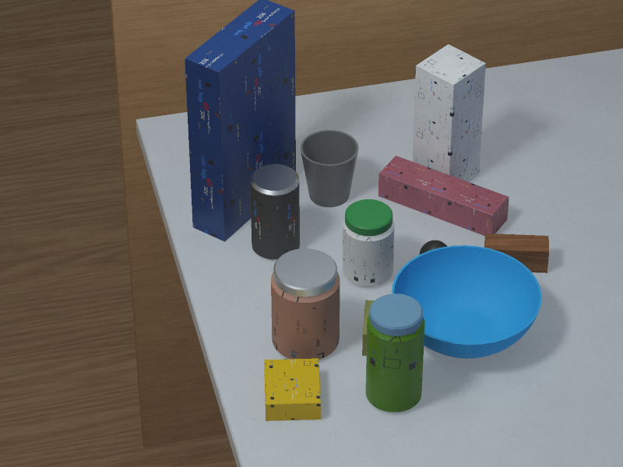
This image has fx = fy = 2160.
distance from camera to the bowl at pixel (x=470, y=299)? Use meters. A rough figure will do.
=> 2.9
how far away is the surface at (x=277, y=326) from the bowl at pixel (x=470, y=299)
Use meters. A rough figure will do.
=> 0.3
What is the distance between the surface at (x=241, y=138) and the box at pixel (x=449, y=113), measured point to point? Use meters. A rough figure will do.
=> 0.3
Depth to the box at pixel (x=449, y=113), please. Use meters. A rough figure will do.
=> 3.0
